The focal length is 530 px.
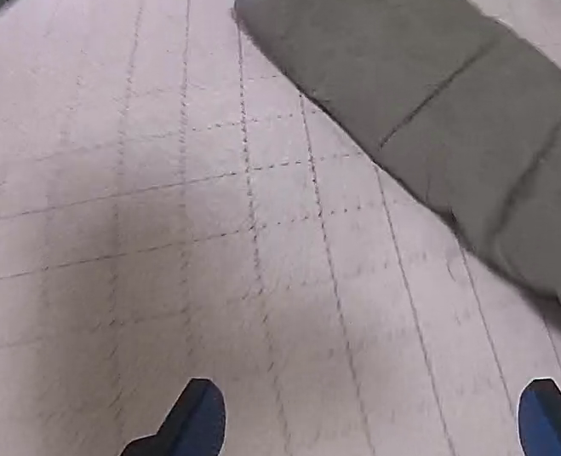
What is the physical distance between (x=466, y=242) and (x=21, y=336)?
0.23 m

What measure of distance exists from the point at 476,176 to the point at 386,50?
0.322 ft

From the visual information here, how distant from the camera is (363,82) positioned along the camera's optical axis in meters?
0.29

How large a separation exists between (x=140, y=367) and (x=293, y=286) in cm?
7.9

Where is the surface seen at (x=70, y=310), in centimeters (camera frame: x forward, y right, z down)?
(22.5, -9.8, 3.6)

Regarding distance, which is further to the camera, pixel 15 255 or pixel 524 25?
pixel 524 25

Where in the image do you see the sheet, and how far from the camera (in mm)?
(37, 234), 244 mm

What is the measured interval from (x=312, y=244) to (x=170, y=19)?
0.639ft

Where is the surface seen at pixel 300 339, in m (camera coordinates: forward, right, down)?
(0.227, 0.008, 0.049)

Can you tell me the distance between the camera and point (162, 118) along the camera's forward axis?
0.29 m

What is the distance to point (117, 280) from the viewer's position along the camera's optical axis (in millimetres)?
235

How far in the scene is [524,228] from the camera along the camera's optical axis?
23.8 centimetres

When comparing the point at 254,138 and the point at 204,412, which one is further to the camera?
the point at 254,138

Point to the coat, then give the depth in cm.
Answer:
[546, 141], 26.2 cm

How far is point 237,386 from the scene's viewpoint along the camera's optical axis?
0.702 feet

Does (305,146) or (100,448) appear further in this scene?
(305,146)

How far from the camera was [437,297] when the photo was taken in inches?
9.52

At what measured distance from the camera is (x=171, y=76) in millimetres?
306

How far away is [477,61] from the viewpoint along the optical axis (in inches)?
11.73
